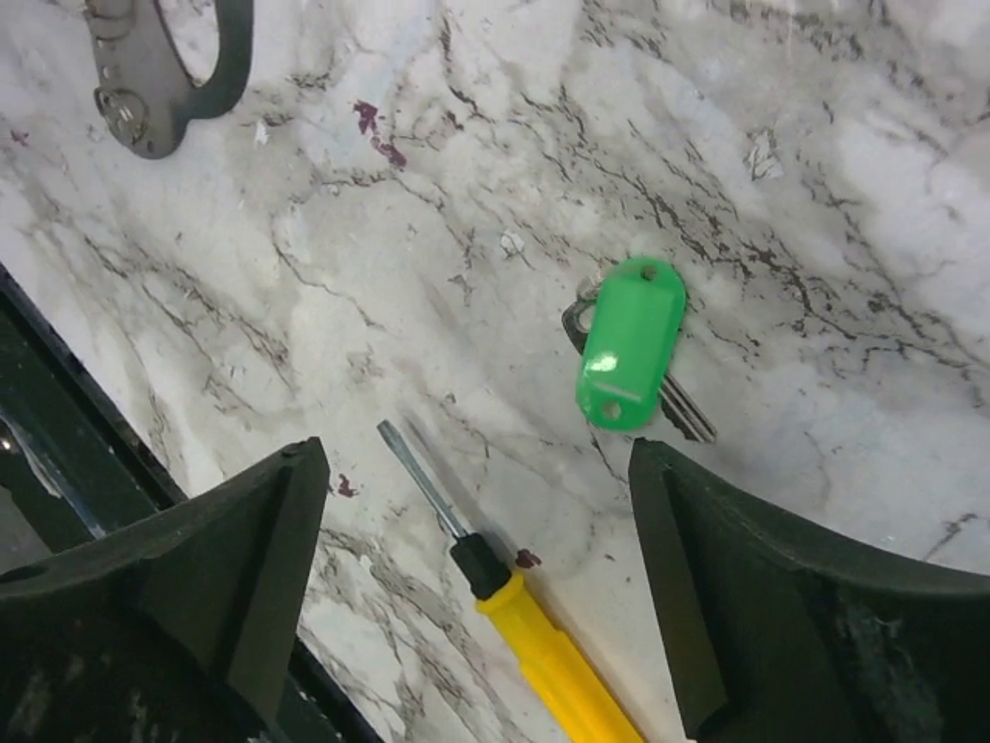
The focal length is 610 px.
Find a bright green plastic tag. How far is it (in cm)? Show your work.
Location: (641, 302)
Endpoints: (604, 428), (654, 258)
Span in the image = sqrt((654 - 604)^2 + (428 - 258)^2) = 177 px
Actual span ≈ 4.8 cm
Depth = focal length * actual span / span in the image = 610 * 4.8 / 177 = 16.5 cm
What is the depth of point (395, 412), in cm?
21.6
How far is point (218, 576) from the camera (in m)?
0.092
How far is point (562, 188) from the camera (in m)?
0.164
